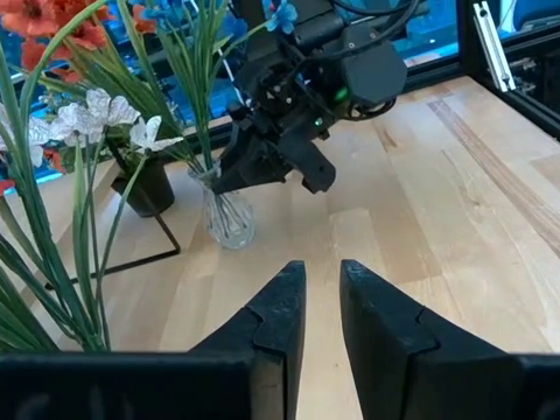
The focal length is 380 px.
**How much more depth does the surface at column 407, row 187 have than the surface at column 368, row 368, in inches? Round it. Answer in a sentence.**
Seen from the camera, the surface at column 407, row 187 lies further off than the surface at column 368, row 368 by about 15 inches.

**What's farther from the viewpoint: the surface at column 405, row 319 or the surface at column 363, row 259? Answer in a sentence.**
Of the surface at column 405, row 319 and the surface at column 363, row 259, the one with the larger depth is the surface at column 363, row 259.

**From this vantage point, how far off is the surface at column 175, row 309, in inches? Round it. Answer in a sentence.**
Along the camera's viewing axis, the surface at column 175, row 309 is 17 inches out.

**how far away is the surface at column 363, row 259 from the surface at column 438, row 214
Measure in inches. Round it. Answer in a sentence.**
Between the surface at column 438, row 214 and the surface at column 363, row 259, the distance is 4 inches.

**Judging from the image, how far is the surface at column 407, row 187 from the surface at column 368, row 368, in inches? Round it. Answer in a sentence.**
A string stretched from the surface at column 407, row 187 to the surface at column 368, row 368 would measure 16 inches.

**Say the depth of the surface at column 357, row 214. Measure in inches. Round it. Answer in a sentence.**
Relative to the camera, the surface at column 357, row 214 sits at a depth of 18 inches.

**How far into the scene is the surface at column 438, row 214, counting from the camera, in inches? Round it. Answer in a sentence.**
Judging by eye, the surface at column 438, row 214 is 16 inches from the camera.

